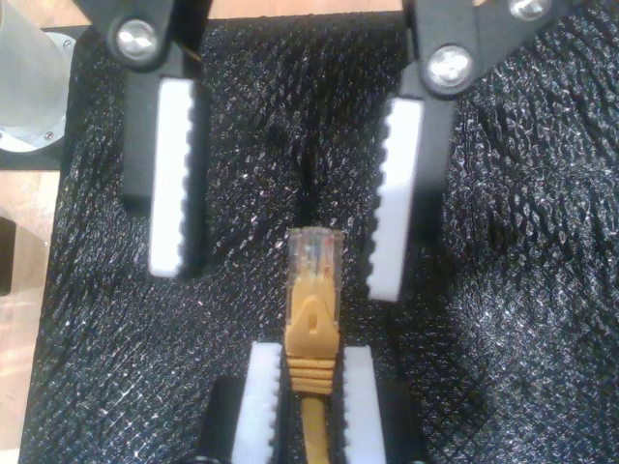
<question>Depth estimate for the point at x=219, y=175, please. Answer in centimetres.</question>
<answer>About 42.9 centimetres.</answer>
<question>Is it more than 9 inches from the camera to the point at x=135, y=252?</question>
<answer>yes</answer>
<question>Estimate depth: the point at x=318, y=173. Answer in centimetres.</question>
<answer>Around 41.6 centimetres.</answer>
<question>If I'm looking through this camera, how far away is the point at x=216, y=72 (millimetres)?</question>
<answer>444 millimetres, roughly.</answer>
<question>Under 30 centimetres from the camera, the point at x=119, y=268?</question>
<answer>no</answer>
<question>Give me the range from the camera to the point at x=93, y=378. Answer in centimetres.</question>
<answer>Somewhere near 41.4 centimetres.</answer>
